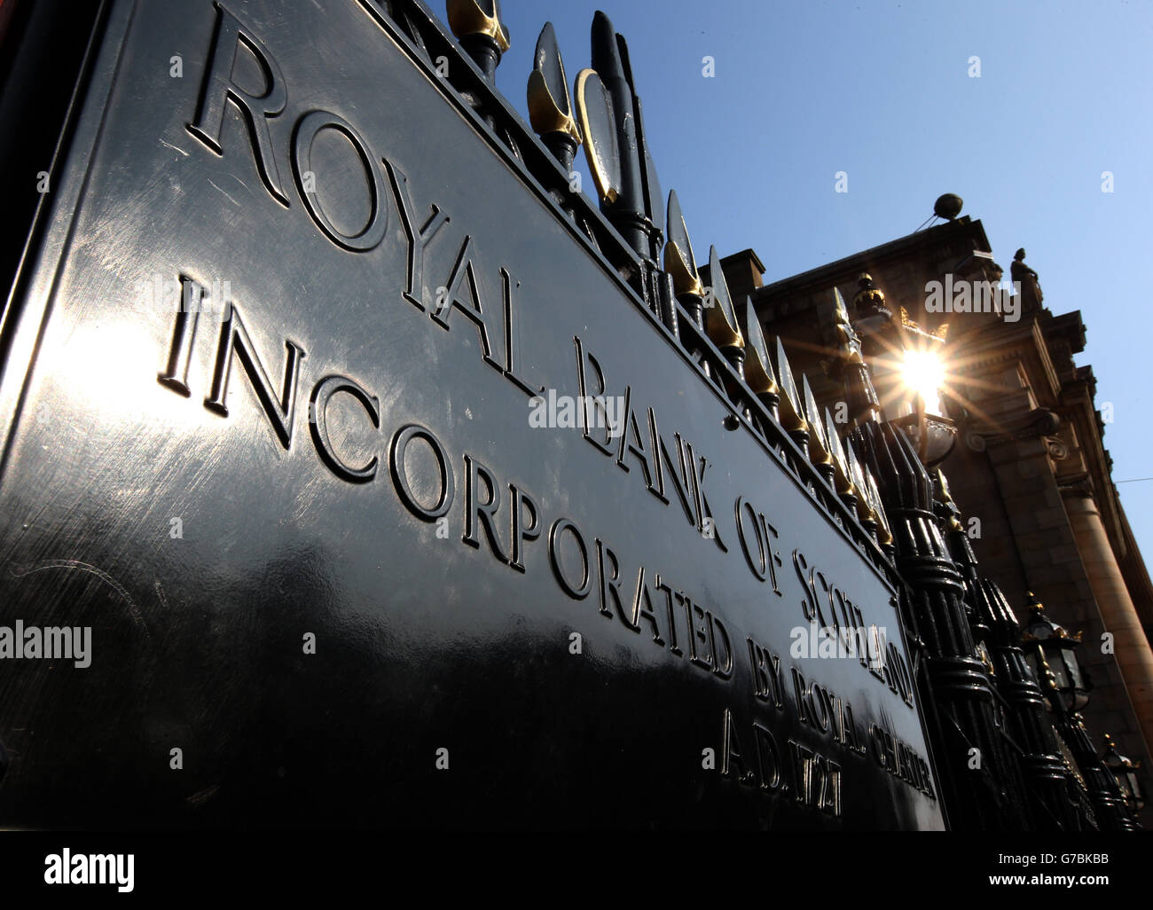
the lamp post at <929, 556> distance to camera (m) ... 4.1
